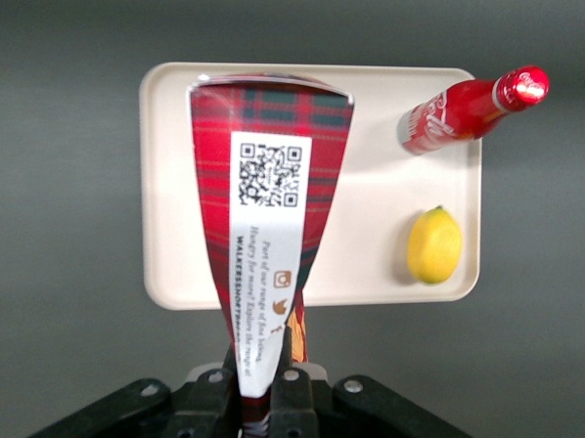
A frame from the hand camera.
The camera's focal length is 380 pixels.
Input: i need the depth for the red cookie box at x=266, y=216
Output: Approx. 10.1cm.
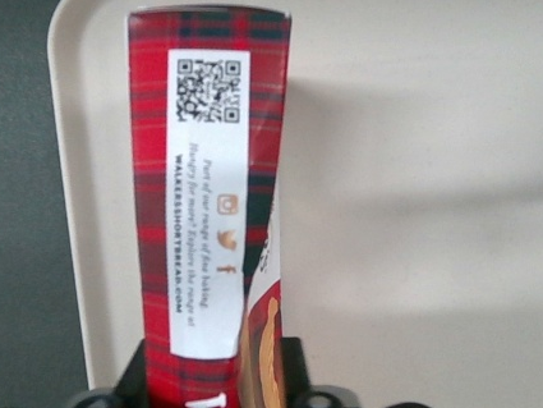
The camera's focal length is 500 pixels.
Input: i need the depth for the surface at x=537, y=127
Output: Approx. 22.5cm.
